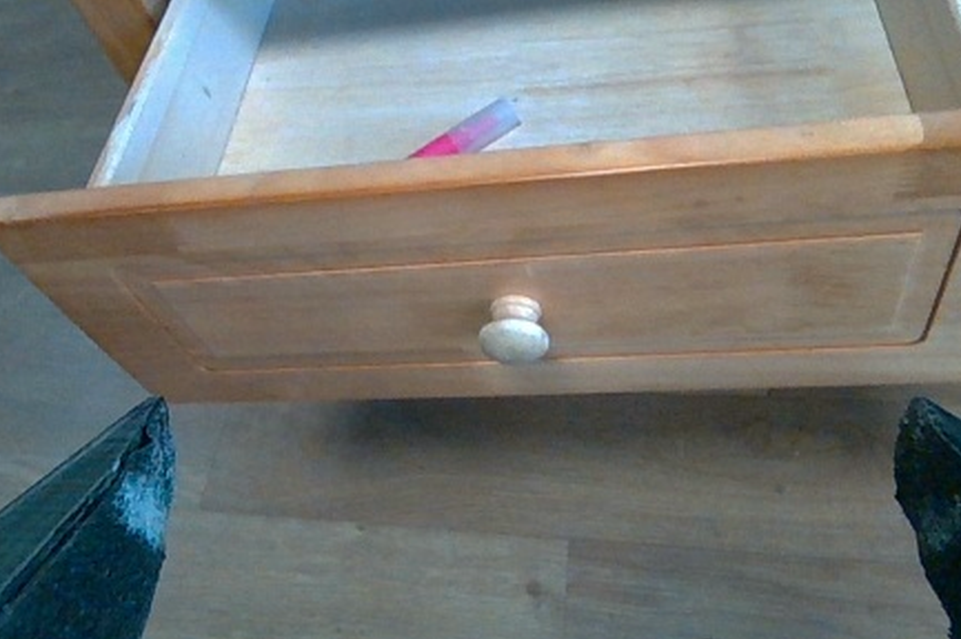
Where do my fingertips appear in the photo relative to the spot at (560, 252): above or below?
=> Below.
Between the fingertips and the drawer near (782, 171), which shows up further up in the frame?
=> The drawer near (782, 171).
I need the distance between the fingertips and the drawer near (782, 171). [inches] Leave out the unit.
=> 7.0
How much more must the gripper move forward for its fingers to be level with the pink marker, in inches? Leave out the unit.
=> 12.9
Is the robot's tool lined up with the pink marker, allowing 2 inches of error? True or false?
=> False.
